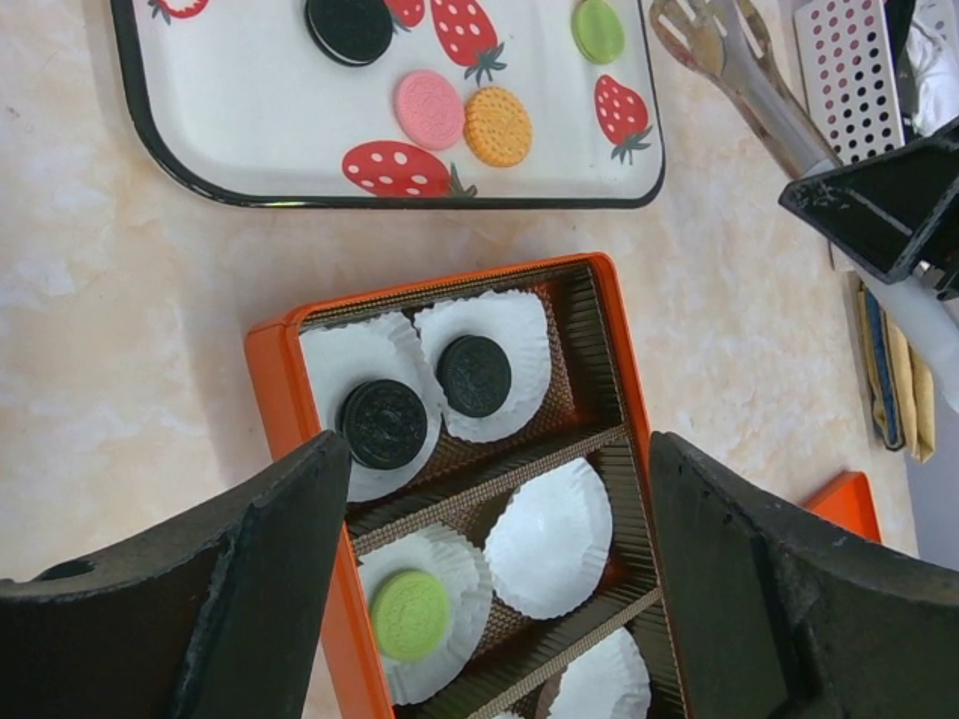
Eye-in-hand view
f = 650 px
### what move in the camera's directions, left/right, up/down and forward/back, gets the white paper cup near (549,534) to where the orange cookie near (496,128) is?
0.032 metres to the left, 0.248 metres up, 0.003 metres back.

### To line up sideways with the black cookie near (474,370), should the gripper move to the left or to the right?
Left.

### From the black cookie near (474,370), which vertical direction in the image leads to the orange cookie near (496,128)? Say up or down.
Up.

### Is the pink cookie near (430,106) situated within 0.7 metres of the tips of the gripper's fingers, straight-line? Return a boolean.
True

### With a forward move of 0.1 metres, do the fingertips end up beyond where they'd be level with the black cookie near (474,370)? Return a boolean.
False

